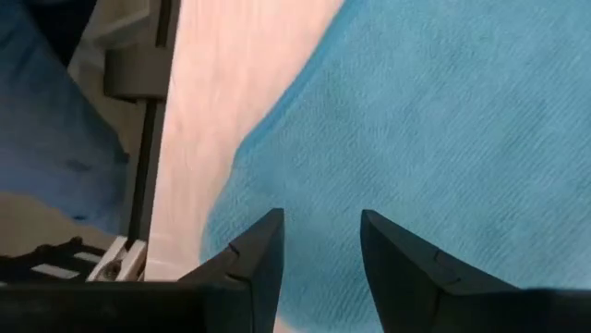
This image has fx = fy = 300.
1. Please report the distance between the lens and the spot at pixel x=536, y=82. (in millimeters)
Depth: 123 mm.
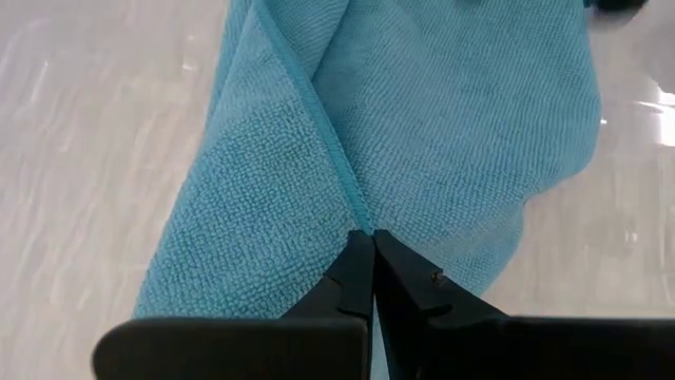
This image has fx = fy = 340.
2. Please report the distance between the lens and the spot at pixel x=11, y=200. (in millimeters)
Depth: 149 mm.
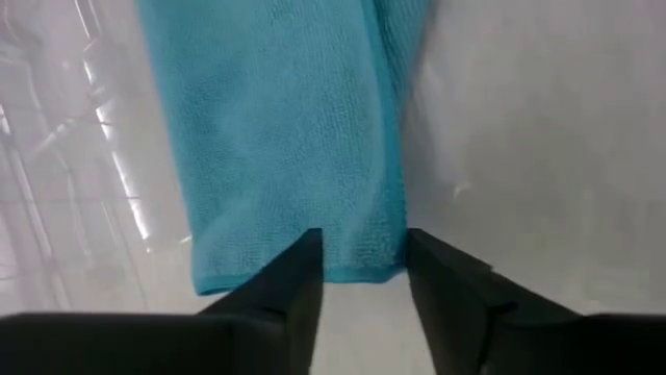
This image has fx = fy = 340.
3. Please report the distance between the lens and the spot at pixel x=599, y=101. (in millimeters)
Depth: 113 mm.
